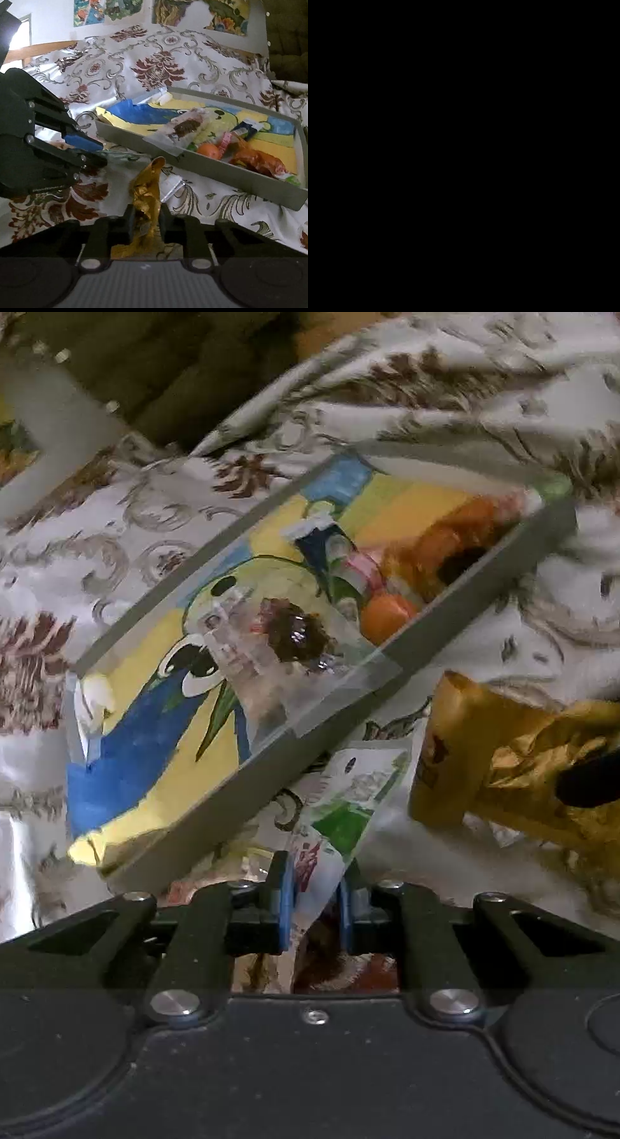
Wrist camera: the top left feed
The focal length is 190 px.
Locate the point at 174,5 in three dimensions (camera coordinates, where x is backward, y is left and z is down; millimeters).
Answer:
(-803, -126, -829)

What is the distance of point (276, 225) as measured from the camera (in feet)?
0.53

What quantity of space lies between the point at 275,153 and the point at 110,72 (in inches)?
18.69

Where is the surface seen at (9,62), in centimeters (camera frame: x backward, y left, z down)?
(-50.0, 54.5, -36.1)

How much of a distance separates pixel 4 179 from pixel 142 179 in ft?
0.35

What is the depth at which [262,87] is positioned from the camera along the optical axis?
1.608ft

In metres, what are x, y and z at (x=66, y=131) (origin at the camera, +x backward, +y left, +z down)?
(-0.181, 0.091, -0.024)

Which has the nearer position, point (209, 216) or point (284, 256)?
point (284, 256)

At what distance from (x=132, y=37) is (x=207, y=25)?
0.49 meters

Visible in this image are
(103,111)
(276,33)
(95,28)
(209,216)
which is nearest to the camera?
(209,216)

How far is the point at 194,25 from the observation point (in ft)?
2.77

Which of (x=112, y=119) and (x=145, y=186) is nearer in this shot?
(x=145, y=186)

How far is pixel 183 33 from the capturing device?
24.48 inches

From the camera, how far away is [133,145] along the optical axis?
0.29 metres

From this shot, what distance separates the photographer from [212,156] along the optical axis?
0.773ft

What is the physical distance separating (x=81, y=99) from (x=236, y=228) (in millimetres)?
491

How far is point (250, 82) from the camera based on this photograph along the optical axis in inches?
19.35

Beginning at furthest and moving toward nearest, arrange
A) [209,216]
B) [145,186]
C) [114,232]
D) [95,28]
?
[95,28]
[209,216]
[145,186]
[114,232]

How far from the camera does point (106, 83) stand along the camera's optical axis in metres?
0.50

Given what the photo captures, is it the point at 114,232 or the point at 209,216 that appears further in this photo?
the point at 209,216

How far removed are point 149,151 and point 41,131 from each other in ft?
0.64

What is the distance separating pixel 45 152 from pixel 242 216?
0.641 feet

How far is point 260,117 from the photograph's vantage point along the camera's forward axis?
37.0cm
